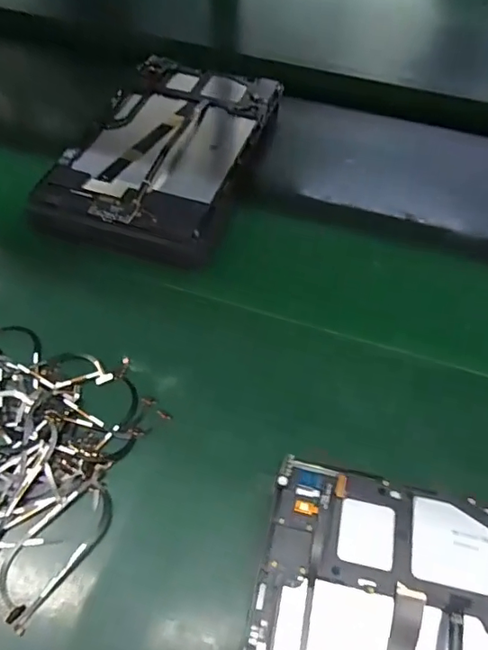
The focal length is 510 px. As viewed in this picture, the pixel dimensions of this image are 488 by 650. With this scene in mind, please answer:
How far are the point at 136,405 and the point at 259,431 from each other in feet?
0.274

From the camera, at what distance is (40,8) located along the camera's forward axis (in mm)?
1269

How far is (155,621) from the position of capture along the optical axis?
11.01 inches

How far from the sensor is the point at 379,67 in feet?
3.027

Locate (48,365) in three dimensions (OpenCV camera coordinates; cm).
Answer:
(-13.5, 2.8, 35.3)

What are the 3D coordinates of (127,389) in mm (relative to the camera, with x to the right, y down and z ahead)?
(-79, 44, 347)

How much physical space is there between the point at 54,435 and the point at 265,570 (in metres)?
0.153

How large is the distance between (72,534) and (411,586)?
0.612ft

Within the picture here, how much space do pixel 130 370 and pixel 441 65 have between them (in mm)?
857

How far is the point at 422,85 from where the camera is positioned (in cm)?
93.5

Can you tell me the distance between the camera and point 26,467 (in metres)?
0.311

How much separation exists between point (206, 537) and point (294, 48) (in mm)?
844

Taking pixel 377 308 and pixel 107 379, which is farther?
pixel 377 308

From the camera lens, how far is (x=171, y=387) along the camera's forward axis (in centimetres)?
34.5

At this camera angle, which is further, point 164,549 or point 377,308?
point 377,308

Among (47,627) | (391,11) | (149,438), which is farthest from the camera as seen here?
(391,11)

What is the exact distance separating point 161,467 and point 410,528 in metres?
0.148

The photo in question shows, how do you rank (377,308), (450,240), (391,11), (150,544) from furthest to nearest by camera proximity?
(391,11) > (450,240) > (377,308) > (150,544)

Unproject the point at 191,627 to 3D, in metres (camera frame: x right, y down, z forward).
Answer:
(-0.029, 0.165, 0.281)

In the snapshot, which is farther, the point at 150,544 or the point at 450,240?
the point at 450,240

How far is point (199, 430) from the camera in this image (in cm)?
33.1

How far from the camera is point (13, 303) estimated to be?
38.7 centimetres

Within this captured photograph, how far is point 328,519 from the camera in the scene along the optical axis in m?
0.275
